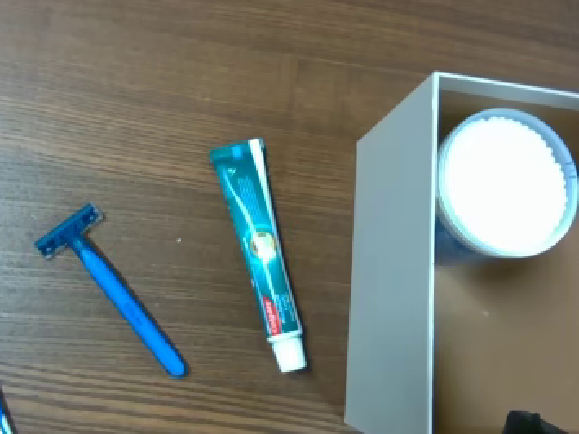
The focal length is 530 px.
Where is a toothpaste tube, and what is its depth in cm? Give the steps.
Location: (237, 159)
Endpoints: (235, 144), (291, 371)
Apparent size = sqrt((291 - 235)^2 + (371 - 144)^2) = 234 px
Real size ≈ 14.2 cm
Depth = focal length * real size / apparent size = 530 * 14.2 / 234 = 32.2 cm
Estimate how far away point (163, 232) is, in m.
0.327
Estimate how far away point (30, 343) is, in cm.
30.6
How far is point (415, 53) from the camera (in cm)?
37.4
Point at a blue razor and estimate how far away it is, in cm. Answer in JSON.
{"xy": [67, 237], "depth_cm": 30.4}
